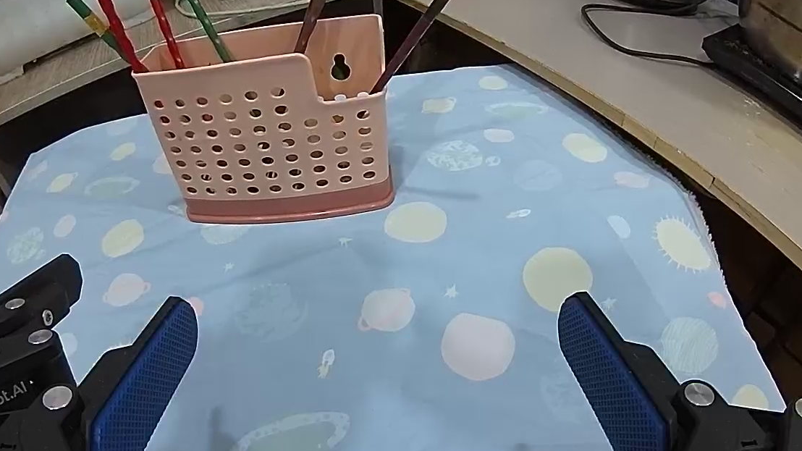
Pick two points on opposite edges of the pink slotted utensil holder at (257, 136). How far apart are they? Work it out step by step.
True span: about 15.8 cm
Edges: (255, 28), (278, 221)
Span in pixels = sqrt((278 - 255)^2 + (221 - 28)^2) = 194 px
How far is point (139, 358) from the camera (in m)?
0.075
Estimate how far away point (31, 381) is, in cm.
7.8
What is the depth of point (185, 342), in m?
0.095
